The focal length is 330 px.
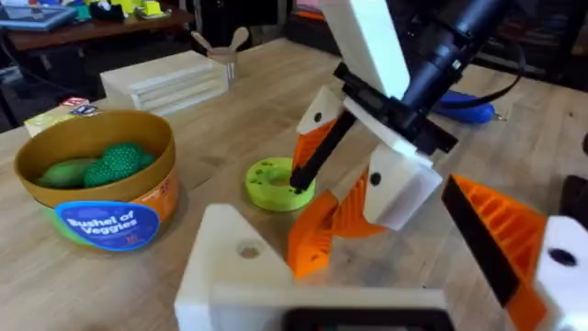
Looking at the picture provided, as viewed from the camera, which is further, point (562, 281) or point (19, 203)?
point (19, 203)

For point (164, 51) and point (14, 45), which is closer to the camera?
point (14, 45)

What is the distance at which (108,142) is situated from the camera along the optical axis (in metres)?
0.383

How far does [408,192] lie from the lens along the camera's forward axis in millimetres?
229

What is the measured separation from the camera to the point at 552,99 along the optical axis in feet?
2.244

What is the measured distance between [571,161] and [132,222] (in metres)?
0.611

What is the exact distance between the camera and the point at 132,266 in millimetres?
330

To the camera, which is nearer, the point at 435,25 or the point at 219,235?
the point at 219,235

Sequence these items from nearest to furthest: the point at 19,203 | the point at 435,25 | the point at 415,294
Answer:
the point at 415,294 → the point at 435,25 → the point at 19,203

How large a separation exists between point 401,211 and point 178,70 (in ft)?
1.599

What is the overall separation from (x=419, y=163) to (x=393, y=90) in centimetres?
5.3

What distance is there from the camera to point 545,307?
0.322ft

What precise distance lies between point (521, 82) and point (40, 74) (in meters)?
1.564

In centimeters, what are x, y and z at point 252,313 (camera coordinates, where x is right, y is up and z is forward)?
(-1.1, -4.0, 9.2)

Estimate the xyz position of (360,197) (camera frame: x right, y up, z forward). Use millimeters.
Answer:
(53, -22, 256)

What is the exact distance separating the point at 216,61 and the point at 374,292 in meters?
0.623

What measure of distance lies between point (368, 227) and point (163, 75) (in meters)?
0.457

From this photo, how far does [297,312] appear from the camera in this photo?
0.086m

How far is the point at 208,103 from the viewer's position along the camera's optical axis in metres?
0.609

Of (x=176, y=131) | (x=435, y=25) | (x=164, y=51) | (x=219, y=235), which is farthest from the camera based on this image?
(x=164, y=51)

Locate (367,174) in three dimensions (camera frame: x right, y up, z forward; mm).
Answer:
(58, -4, 253)

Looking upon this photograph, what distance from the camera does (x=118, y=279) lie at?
0.317m

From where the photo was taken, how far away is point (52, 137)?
343 mm
